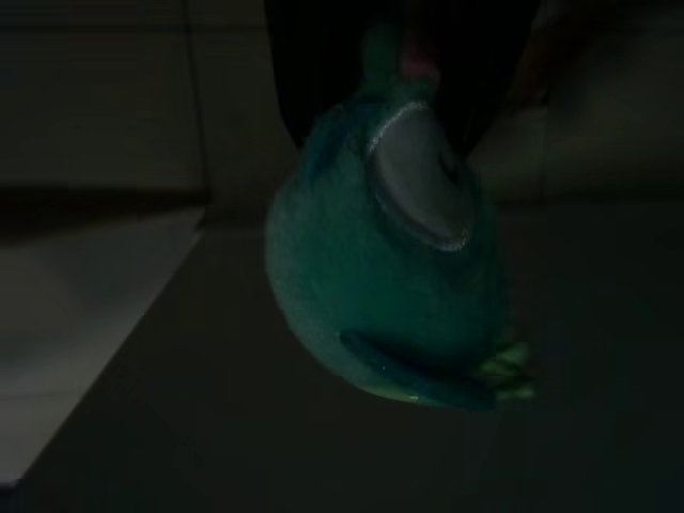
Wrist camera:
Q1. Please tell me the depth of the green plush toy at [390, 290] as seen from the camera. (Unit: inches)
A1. ~2.8 in.

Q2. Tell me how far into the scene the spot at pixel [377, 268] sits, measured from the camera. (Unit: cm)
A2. ~7.1 cm.

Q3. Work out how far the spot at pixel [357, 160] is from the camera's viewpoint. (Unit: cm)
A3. ~7.0 cm.

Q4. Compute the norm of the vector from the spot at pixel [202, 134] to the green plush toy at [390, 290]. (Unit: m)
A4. ~0.633 m.

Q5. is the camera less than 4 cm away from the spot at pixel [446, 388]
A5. No.

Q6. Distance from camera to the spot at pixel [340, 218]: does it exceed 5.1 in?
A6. No.

